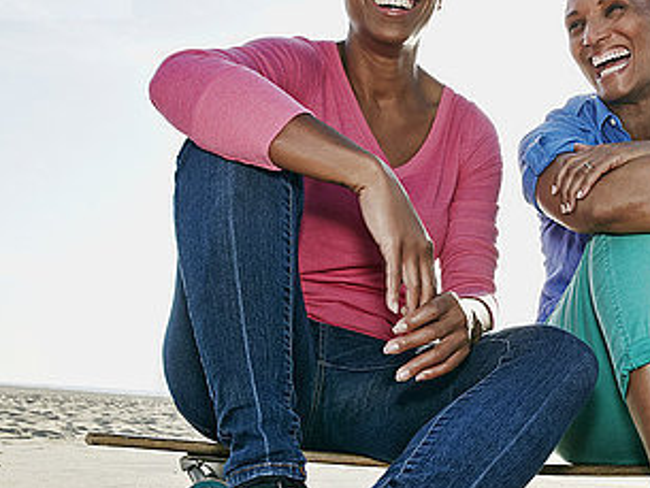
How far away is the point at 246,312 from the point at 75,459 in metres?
3.84

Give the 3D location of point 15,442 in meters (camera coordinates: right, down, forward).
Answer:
(-1.93, 1.25, 6.27)

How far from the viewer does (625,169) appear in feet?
6.07

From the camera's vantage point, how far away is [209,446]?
7.12ft

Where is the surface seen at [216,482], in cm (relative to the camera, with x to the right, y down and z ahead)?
(-25, 55, 225)

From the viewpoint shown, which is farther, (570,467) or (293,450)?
(570,467)

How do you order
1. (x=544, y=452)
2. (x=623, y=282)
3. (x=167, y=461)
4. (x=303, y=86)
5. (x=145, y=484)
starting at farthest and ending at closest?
(x=167, y=461) → (x=145, y=484) → (x=303, y=86) → (x=623, y=282) → (x=544, y=452)

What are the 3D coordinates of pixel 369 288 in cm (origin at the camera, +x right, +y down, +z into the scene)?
(10, 10, 206)

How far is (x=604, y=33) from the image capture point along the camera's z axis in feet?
7.66

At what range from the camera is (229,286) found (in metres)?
1.56

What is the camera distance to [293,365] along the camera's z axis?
65.7 inches

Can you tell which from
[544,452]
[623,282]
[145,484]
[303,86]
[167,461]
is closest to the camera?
[544,452]

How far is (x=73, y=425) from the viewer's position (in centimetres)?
905

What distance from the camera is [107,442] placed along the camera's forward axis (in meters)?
2.25

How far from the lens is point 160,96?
69.0 inches

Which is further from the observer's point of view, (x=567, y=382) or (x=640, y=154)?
(x=640, y=154)

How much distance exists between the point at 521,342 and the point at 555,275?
2.64 ft

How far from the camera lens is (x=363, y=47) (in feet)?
7.51

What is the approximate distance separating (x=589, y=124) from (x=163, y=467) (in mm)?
3233

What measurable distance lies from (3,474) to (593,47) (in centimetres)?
284

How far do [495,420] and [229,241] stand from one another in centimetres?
51

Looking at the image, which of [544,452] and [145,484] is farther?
[145,484]

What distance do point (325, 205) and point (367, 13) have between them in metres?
0.48
